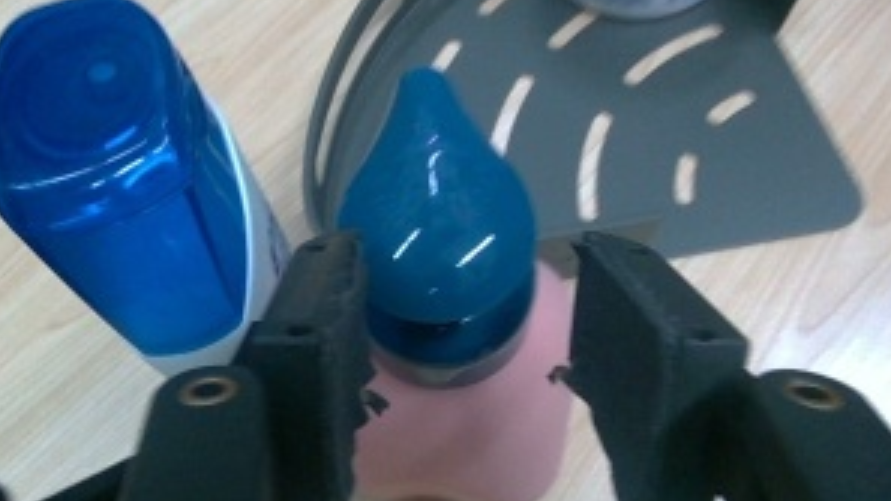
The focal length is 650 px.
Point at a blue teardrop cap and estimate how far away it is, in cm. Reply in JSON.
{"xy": [439, 211], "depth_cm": 9.9}
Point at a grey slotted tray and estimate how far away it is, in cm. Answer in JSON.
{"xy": [709, 181], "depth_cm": 27.4}
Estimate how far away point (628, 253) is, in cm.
10.1
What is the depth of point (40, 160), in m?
0.096
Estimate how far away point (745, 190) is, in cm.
27.1
